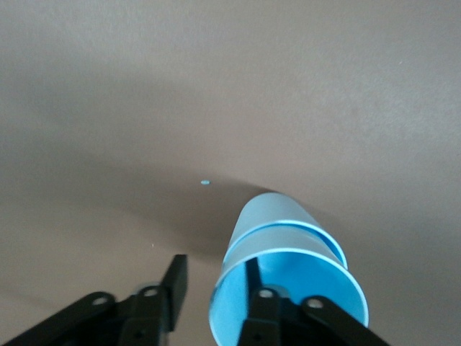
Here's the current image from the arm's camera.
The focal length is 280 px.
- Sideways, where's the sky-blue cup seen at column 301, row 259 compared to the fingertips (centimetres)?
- 6.2 centimetres right.
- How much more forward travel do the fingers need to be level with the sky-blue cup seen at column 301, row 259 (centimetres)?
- About 4.5 centimetres.
